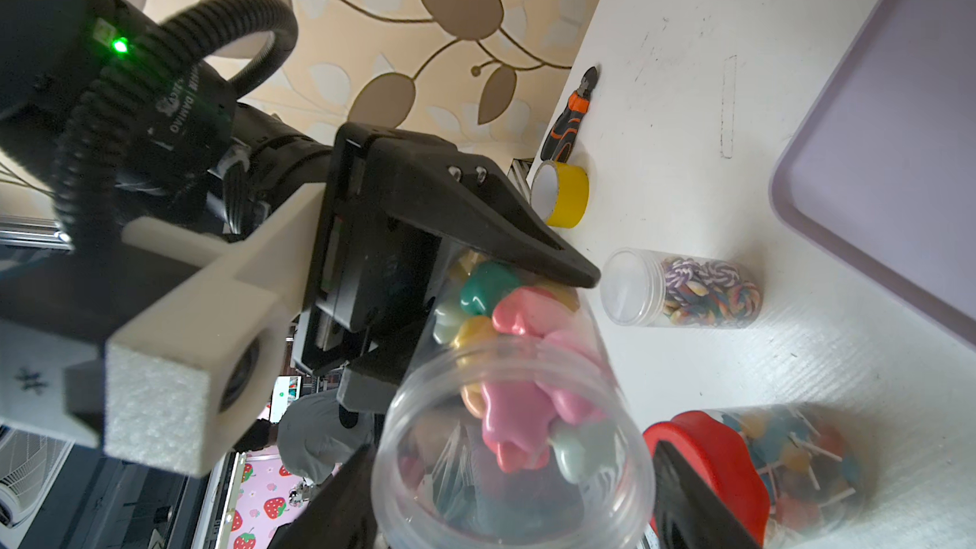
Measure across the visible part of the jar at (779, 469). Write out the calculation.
Physical size ≈ 10.1 cm
Edges: (710, 410), (842, 524)
Apparent size = sqrt((842 - 710)^2 + (524 - 410)^2) = 174 px
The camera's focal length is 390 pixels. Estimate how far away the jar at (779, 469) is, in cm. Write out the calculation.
Distance from the camera = focal length * physical size / apparent size = 390 * 10.1 / 174 = 22.6 cm
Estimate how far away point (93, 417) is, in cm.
8.0
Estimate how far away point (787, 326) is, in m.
0.287
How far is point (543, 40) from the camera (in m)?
0.652
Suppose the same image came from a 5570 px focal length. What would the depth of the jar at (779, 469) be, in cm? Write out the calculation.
Distance from the camera = focal length * physical size / apparent size = 5570 * 10.1 / 174 = 323.3 cm
